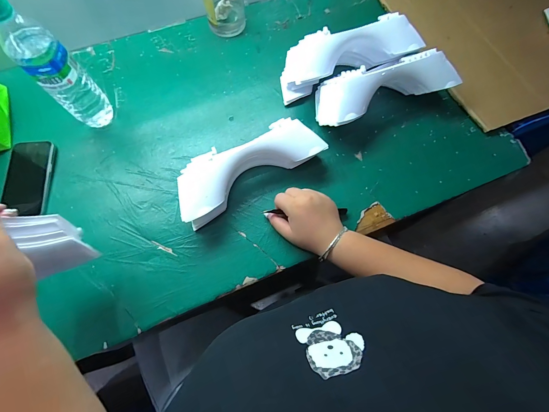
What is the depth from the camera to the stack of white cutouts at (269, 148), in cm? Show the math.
Opposite edges: (181, 220), (318, 135)
Physical size across the view ≈ 27.4 cm
Apparent size = √((318 − 181)² + (220 − 135)²) = 161 px
Focal length ≈ 280 px
Distance from the camera = focal length × physical size / apparent size = 280 × 27.4 / 161 = 47.7 cm
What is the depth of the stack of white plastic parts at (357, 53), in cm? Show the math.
Opposite edges: (280, 84), (415, 28)
Physical size across the view ≈ 28.5 cm
Apparent size = √((415 − 280)² + (84 − 28)²) = 146 px
Distance from the camera = focal length × physical size / apparent size = 280 × 28.5 / 146 = 54.7 cm
